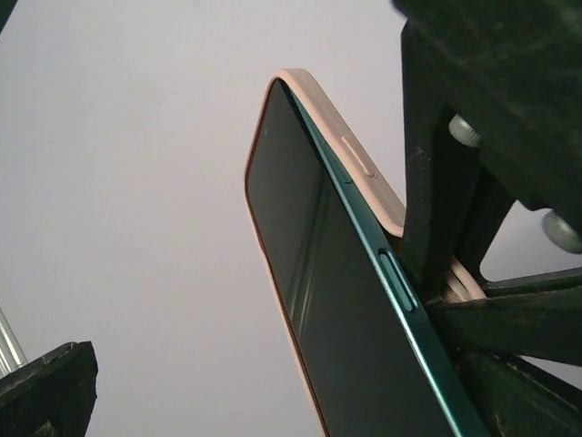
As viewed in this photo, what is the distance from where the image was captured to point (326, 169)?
0.389 feet

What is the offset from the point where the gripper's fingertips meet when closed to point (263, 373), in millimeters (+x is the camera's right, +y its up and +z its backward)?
(-28, -141, -347)

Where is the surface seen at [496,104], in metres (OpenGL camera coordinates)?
(0.026, 0.015, -0.052)

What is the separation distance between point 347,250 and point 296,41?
303 millimetres

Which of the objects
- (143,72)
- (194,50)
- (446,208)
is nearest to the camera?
(446,208)

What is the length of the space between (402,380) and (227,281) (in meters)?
0.361

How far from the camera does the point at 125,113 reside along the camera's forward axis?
1.483ft

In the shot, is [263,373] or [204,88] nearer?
[204,88]

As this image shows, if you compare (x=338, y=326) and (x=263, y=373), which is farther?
(x=263, y=373)

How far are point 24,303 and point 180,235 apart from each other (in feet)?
1.147

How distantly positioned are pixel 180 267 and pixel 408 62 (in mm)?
434

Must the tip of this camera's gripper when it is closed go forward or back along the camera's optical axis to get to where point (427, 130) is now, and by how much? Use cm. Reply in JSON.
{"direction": "back", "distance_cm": 2.5}

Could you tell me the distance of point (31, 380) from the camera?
68mm

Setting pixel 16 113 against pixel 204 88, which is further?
pixel 16 113

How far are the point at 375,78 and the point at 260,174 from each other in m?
0.220

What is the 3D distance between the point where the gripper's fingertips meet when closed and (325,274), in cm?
3.8

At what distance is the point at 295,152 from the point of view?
13.7 centimetres

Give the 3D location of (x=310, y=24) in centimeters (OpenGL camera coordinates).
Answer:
(1.7, 17.5, -35.5)

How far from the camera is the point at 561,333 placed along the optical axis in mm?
64

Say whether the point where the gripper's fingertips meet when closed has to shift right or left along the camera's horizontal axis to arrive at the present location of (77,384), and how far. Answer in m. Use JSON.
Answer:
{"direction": "left", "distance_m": 0.043}

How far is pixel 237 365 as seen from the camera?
45.5 cm

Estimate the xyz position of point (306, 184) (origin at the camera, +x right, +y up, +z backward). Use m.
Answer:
(0.005, 0.011, -0.132)

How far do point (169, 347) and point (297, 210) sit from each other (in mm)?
418

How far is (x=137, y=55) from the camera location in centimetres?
43.0

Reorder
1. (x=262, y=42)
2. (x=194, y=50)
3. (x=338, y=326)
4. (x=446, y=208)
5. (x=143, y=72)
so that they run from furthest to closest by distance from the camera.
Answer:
(x=143, y=72) > (x=194, y=50) > (x=262, y=42) > (x=338, y=326) > (x=446, y=208)

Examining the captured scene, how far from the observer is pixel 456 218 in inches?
3.35

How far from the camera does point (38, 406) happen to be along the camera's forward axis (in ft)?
0.229
